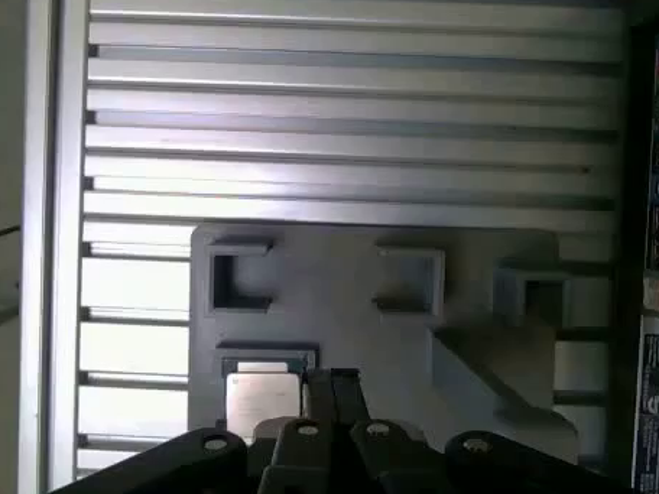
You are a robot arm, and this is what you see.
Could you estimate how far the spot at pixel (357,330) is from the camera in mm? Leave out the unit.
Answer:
342
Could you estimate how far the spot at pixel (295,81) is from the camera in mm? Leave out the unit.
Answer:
333
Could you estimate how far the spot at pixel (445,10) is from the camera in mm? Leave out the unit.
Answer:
334
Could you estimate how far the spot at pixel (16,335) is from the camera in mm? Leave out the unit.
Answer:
1172
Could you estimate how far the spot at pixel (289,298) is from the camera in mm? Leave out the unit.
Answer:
338
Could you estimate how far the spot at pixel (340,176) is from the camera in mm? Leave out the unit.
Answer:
340
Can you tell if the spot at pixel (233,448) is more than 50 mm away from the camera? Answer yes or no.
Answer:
yes
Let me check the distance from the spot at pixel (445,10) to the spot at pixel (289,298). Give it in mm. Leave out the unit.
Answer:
193
